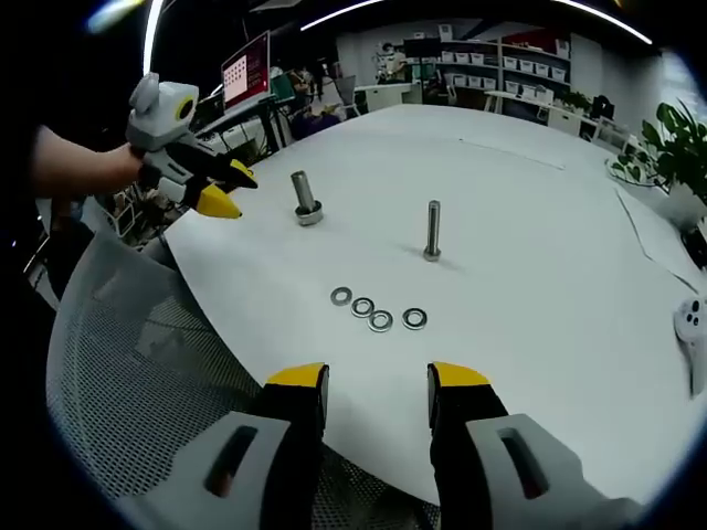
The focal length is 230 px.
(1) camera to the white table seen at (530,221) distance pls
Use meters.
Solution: about 0.245 meters
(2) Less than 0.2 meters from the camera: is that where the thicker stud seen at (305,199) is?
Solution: nope
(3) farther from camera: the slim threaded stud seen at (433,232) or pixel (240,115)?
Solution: pixel (240,115)
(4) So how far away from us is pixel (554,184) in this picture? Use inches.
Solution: about 12.0 inches
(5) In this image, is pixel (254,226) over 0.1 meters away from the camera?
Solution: yep
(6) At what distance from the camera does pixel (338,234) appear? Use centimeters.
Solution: about 27.2 centimeters
